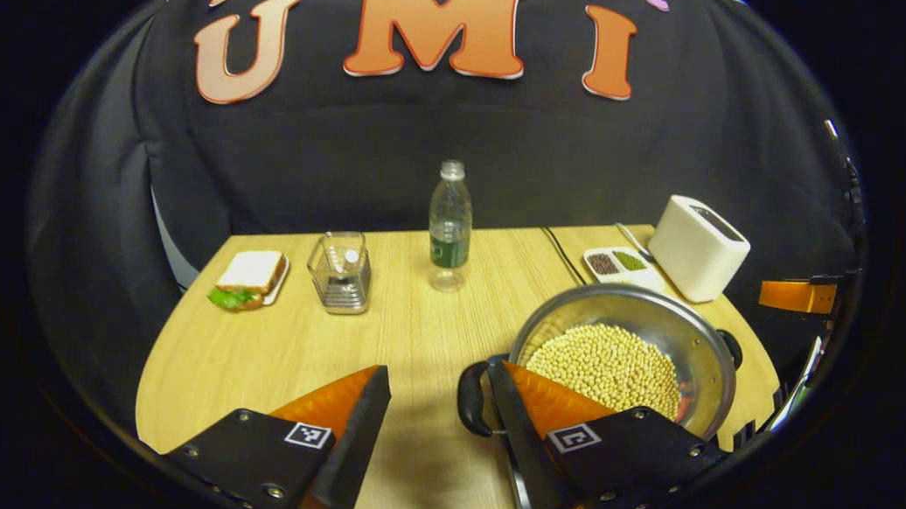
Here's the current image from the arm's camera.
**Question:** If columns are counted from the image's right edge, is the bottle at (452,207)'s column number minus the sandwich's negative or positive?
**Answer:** negative

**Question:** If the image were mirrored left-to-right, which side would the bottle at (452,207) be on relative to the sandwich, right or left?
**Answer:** left

